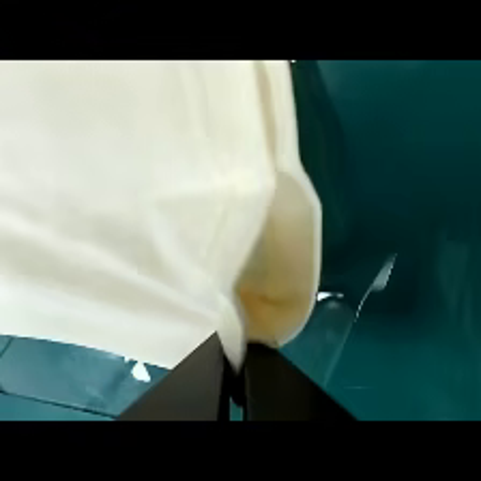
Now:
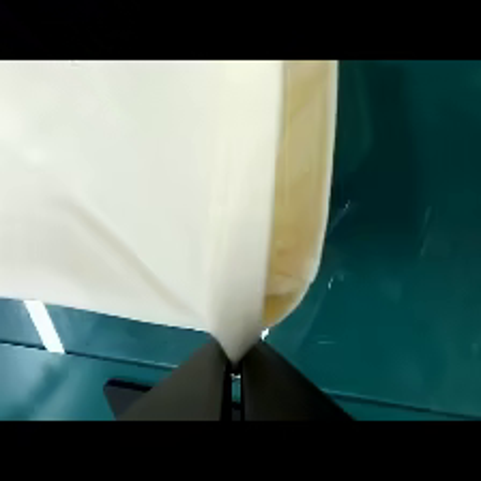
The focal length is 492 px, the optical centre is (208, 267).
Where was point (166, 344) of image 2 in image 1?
hidden
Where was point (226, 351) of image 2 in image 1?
on the gripper
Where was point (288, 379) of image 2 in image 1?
on the gripper
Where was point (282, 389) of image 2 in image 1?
on the gripper
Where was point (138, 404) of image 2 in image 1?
on the gripper
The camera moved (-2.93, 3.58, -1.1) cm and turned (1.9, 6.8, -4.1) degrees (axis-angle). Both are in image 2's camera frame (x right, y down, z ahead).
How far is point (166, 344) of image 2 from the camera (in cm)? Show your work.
Same point in image 1: hidden, so can't triangulate
Depth: about 25.7 cm
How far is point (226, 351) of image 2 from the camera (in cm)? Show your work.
Same point in image 1: it moves with the camera, so can't triangulate
Depth: about 14.2 cm
